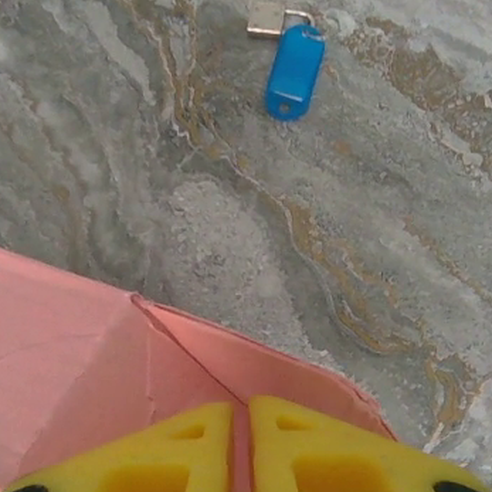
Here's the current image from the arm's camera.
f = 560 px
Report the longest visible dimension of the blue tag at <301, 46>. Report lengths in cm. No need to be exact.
Around 5 cm.

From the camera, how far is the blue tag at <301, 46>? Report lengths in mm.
Around 272 mm.

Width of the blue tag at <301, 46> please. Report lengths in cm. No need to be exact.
Around 2 cm.

